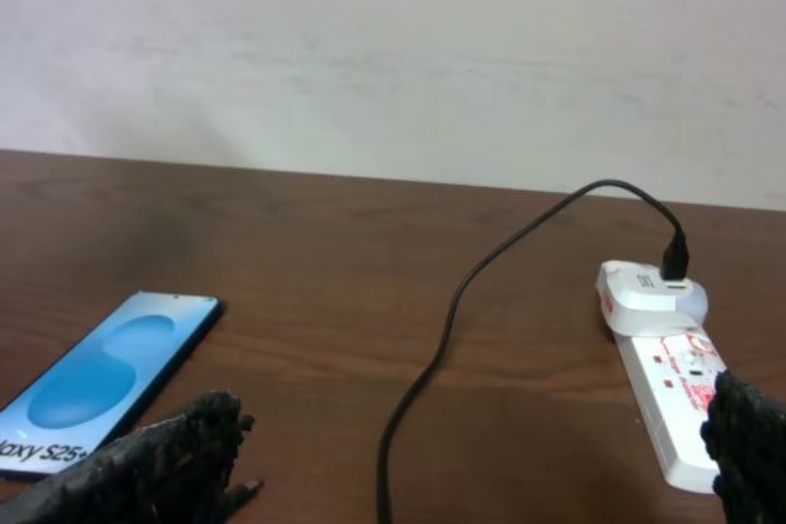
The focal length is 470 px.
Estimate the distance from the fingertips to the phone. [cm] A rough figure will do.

roughly 29 cm

